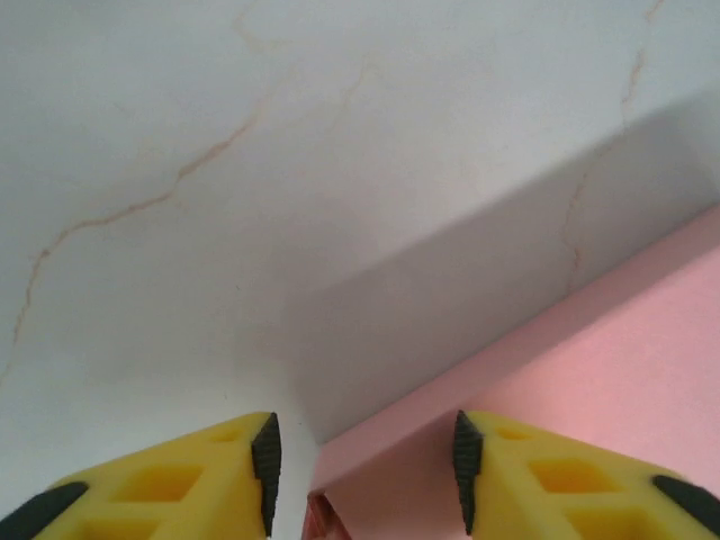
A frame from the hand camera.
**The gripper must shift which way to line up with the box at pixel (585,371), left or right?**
Pretty sure it's right.

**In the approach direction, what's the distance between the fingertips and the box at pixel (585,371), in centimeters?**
Still 1.1 cm.

